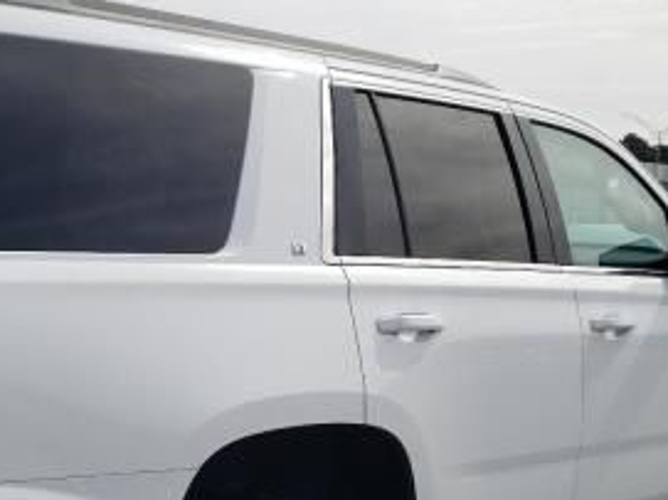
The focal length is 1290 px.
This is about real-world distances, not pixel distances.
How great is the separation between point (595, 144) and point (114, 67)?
2.27m

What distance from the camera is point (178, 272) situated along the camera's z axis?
9.60 ft

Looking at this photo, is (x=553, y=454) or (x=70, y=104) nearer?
(x=70, y=104)

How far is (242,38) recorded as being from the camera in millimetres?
3416

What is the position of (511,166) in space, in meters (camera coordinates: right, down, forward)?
(0.56, -0.26, 4.22)

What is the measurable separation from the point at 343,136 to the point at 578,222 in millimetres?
1246

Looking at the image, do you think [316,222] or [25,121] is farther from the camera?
[316,222]

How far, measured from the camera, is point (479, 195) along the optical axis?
402 cm

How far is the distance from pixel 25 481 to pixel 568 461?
2062 millimetres

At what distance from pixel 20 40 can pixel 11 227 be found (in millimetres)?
431

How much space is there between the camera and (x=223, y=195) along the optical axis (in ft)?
10.3

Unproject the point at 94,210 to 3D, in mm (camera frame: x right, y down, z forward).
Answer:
(-528, -89, 2845)

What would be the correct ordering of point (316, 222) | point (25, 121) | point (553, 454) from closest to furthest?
point (25, 121), point (316, 222), point (553, 454)

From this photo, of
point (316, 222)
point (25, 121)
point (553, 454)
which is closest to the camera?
point (25, 121)

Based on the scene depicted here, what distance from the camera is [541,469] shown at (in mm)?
3978

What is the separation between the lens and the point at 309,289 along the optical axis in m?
3.21

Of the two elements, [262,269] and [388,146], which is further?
[388,146]

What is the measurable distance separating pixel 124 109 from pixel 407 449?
119 cm

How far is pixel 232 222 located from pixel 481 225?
1.09 m

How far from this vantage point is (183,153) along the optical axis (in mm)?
3094

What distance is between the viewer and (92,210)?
2841 mm

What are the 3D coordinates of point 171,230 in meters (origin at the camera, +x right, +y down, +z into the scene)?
(-0.38, -0.05, 2.99)

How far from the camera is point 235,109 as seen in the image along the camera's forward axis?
326cm
